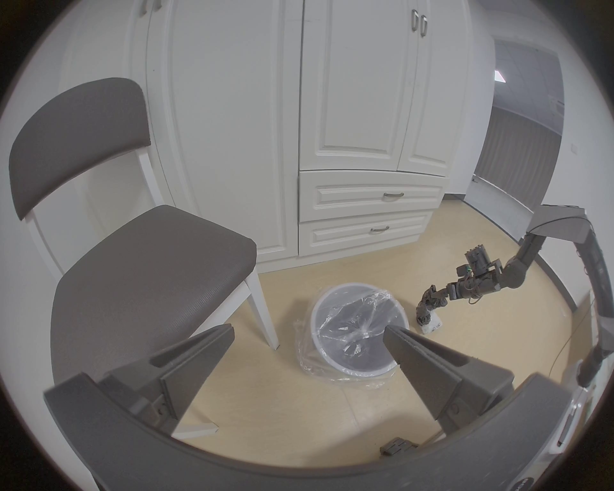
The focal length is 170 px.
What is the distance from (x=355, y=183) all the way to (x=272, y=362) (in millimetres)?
665

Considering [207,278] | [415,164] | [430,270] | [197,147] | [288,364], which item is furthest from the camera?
[430,270]

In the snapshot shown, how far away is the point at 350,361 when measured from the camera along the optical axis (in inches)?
14.48

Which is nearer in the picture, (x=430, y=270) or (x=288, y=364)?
(x=288, y=364)

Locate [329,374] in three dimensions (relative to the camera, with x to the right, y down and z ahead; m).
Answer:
(0.048, 0.271, 0.292)

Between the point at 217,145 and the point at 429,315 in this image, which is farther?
the point at 429,315

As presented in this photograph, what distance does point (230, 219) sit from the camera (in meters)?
0.520

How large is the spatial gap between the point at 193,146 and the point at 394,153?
0.660m

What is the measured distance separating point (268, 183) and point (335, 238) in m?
0.375

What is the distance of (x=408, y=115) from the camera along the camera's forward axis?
17.06 inches

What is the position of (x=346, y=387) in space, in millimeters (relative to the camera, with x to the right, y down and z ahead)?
(122, 431, 402)

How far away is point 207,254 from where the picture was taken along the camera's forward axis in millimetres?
207

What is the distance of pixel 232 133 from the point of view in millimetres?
360

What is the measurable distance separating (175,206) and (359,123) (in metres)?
0.628

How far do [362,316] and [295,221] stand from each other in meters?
0.389

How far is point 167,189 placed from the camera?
1.266 feet

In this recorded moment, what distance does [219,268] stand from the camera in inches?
7.52

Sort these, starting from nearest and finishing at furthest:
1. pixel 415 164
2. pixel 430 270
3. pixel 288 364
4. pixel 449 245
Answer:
1. pixel 288 364
2. pixel 415 164
3. pixel 430 270
4. pixel 449 245

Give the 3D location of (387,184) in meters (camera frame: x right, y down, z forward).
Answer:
(0.317, -0.242, 0.588)

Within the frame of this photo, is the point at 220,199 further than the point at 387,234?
No

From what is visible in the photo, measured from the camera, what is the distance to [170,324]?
0.424 feet

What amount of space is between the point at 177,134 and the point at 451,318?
1.173 metres

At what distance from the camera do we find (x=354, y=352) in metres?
0.389
